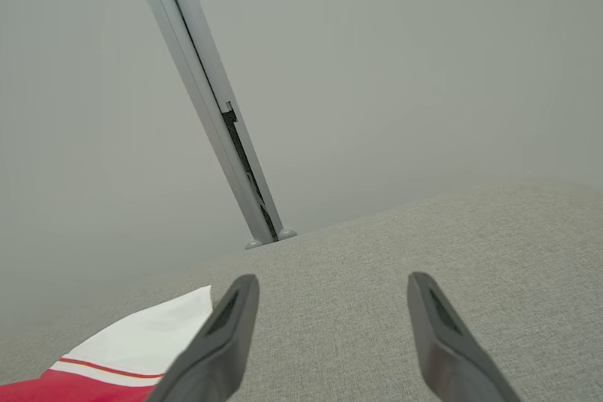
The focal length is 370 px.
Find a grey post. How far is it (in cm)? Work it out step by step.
Pixel: (208, 102)
Endpoints: (193, 102), (230, 87)
Apparent span = √((230 - 193)² + (102 - 87)²) = 40 px
Real span ≈ 6.8 cm
Depth = focal length · real span / apparent span = 370 · 6.8 / 40 = 62.9 cm
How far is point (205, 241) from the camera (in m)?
0.752
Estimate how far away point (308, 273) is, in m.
0.364
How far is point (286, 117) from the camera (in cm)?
65.5
